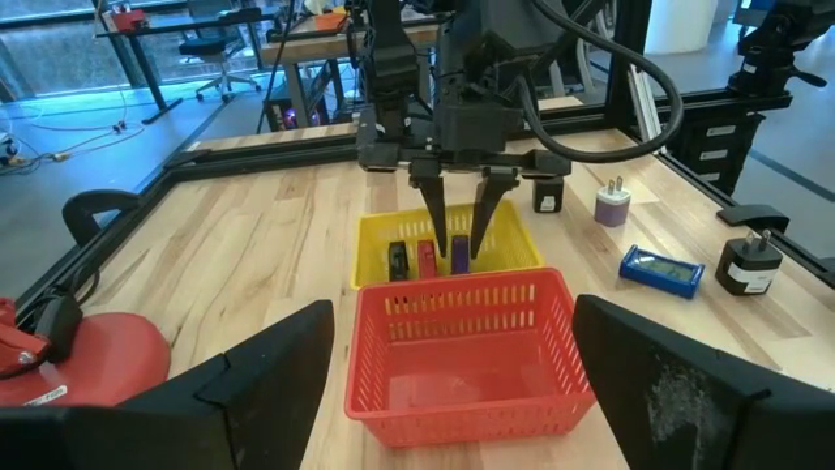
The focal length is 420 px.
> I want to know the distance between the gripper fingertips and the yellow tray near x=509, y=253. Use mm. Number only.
308
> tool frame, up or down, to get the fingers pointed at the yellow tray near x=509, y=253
down
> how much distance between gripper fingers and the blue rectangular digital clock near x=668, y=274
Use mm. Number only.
336
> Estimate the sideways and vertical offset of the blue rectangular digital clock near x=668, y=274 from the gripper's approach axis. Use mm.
209 to the right / 101 down
